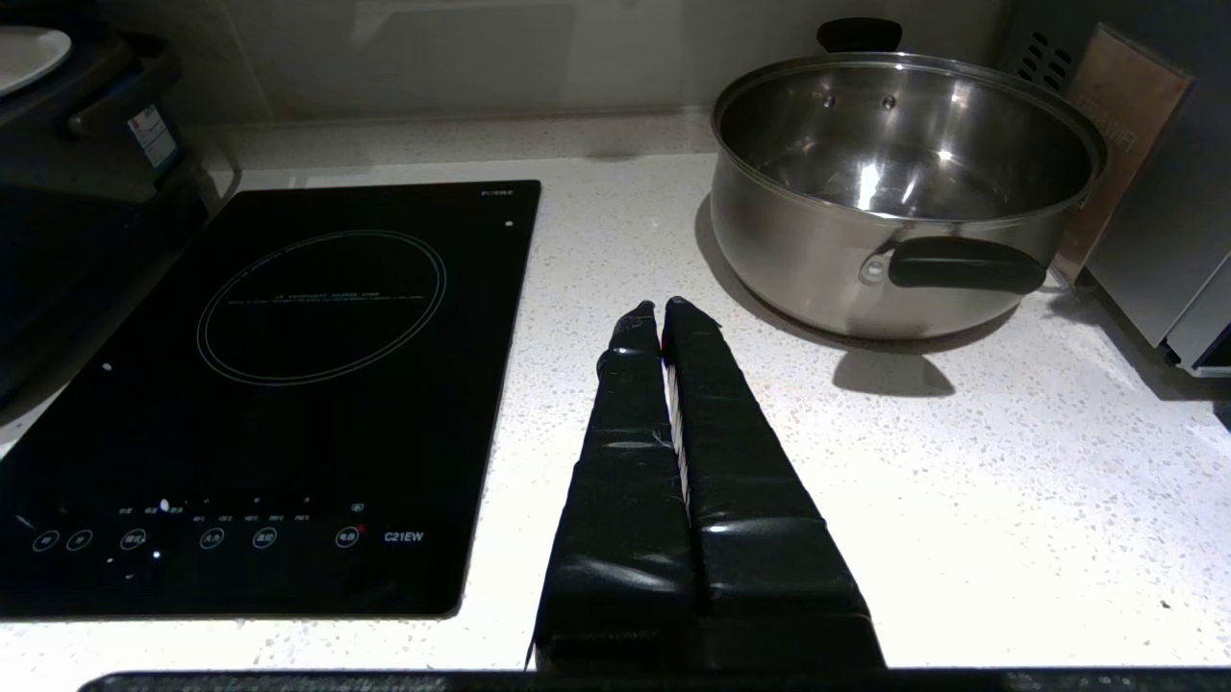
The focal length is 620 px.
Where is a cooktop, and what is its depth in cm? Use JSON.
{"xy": [241, 479], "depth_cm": 35.4}
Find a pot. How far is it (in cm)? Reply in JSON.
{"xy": [912, 164], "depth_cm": 49.8}
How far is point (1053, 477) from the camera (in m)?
0.34
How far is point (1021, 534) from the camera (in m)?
0.32
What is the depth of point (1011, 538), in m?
0.32
